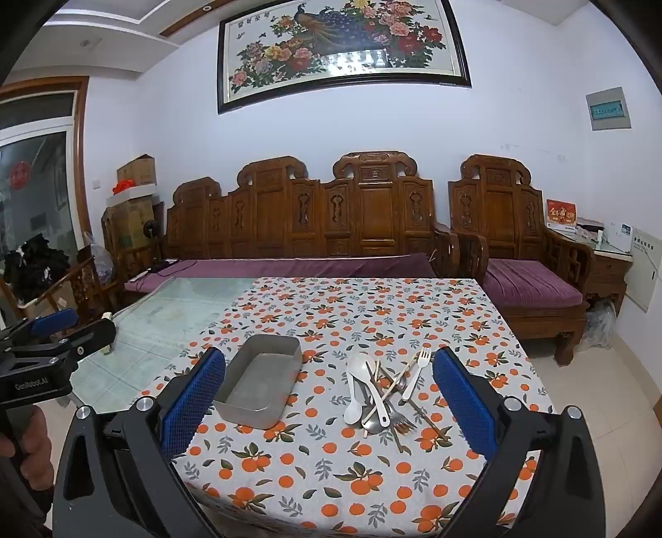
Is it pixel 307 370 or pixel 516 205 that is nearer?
pixel 307 370

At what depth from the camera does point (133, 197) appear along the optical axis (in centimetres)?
156.1

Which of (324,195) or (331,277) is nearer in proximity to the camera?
(331,277)

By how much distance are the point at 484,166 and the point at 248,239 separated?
1.652m

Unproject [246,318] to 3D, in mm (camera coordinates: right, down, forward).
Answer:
(-244, 113, 719)

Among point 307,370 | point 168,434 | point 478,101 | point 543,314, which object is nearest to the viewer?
point 168,434

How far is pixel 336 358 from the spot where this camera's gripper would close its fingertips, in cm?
42.7

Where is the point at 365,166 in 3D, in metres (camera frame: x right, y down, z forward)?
(0.225, -0.695, 1.452)

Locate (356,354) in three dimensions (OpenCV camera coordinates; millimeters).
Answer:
(58, 163, 534)

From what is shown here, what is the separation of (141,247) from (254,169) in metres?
1.112

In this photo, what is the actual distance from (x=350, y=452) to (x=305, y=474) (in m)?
0.074

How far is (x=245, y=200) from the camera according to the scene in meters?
1.682

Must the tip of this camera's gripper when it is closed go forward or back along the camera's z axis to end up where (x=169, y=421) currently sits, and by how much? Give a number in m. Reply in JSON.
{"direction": "back", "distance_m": 0.068}

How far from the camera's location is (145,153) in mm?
1780

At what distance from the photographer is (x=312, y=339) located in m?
0.604

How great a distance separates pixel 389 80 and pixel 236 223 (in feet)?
4.742

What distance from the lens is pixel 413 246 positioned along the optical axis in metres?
1.459

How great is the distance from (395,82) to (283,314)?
5.059 feet

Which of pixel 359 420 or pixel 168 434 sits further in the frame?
pixel 359 420

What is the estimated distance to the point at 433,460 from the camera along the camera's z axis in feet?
0.912

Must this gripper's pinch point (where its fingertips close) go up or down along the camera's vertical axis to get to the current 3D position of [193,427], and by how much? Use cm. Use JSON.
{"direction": "down", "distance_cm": 2.0}

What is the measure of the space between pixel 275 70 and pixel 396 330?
6.020 ft

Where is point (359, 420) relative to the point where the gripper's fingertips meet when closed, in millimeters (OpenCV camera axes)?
(49, 196, 244)

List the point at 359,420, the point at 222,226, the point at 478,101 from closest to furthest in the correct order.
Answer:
the point at 359,420 → the point at 478,101 → the point at 222,226

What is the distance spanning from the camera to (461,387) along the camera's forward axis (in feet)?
0.279

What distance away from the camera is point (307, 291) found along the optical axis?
0.861m

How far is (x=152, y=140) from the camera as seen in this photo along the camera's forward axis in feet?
5.619
